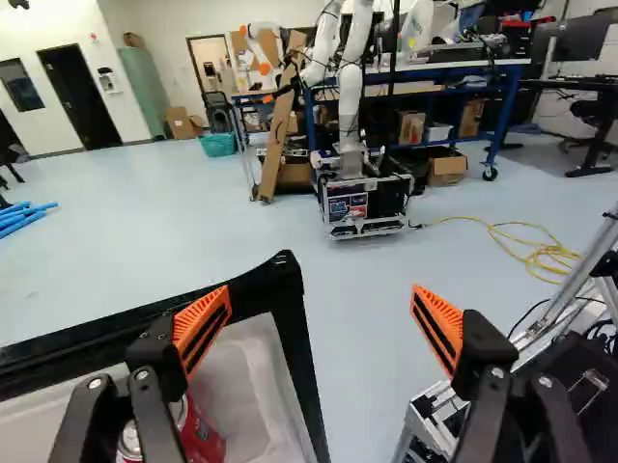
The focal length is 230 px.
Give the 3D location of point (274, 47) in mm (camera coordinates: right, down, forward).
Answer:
(-786, -3454, 4044)

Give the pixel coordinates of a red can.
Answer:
(200, 437)

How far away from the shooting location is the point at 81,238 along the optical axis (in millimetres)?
1887

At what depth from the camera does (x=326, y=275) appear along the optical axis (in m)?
1.385

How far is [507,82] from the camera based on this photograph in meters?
1.912

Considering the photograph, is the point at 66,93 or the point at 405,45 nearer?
the point at 405,45

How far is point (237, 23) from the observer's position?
468.2cm

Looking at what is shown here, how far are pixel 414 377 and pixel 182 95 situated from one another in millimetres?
6862

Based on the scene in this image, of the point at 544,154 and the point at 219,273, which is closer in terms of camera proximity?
the point at 219,273

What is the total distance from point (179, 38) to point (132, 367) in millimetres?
6948

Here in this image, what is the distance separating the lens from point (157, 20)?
4.479 meters

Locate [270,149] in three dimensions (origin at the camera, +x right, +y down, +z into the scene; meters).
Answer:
(-0.425, -0.813, 2.038)

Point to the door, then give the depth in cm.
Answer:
[81, 98], 452.7 cm

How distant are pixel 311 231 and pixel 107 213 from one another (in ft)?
6.955

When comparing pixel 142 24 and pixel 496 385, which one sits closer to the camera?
pixel 496 385

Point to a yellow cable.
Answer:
(526, 246)

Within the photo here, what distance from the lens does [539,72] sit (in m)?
2.432

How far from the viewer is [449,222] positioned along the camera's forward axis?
5.804 feet

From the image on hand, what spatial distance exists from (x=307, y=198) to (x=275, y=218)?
0.464m

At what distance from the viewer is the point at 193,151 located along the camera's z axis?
4.248 metres
